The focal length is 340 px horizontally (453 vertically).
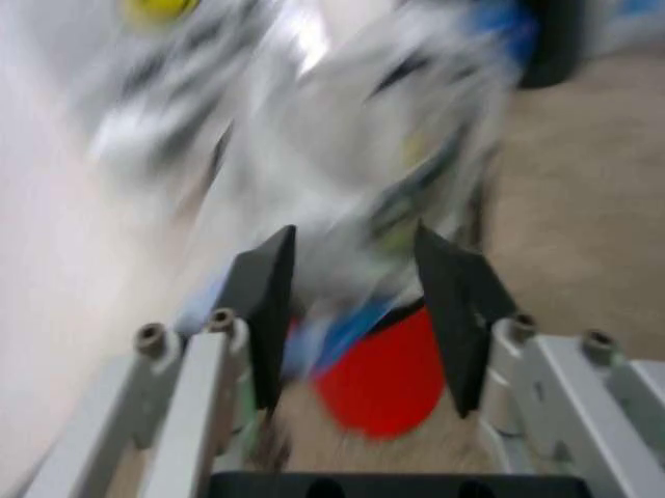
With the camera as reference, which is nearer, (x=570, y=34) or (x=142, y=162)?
(x=142, y=162)

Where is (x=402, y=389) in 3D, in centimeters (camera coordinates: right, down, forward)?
(7.1, 10.2, 32.9)

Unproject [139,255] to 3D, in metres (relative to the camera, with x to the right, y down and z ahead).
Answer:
(-0.259, 0.005, 0.455)

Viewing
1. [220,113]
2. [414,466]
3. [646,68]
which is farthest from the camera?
[646,68]

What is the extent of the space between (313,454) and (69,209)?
358 mm

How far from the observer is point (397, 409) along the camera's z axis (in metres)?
0.345

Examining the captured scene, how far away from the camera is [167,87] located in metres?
0.404

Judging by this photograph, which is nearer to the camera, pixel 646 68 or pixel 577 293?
pixel 577 293

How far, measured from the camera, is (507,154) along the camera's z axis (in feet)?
2.104

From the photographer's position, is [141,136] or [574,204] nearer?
[141,136]

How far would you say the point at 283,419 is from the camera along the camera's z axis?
42.7cm

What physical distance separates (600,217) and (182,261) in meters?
0.616

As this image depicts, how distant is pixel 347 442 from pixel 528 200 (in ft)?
1.365

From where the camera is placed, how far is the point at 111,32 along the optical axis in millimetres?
359

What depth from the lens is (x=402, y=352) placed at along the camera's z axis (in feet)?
0.987

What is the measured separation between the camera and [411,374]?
1.060ft

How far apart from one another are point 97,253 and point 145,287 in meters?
0.072

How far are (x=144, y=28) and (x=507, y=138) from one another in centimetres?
64.0

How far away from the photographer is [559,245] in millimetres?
480

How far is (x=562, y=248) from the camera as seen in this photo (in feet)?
1.559

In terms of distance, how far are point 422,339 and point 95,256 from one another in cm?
39.8

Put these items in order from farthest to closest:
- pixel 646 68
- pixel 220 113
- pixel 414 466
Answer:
pixel 646 68 > pixel 220 113 > pixel 414 466

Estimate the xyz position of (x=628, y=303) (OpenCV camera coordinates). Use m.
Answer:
(0.358, 0.048, 0.400)
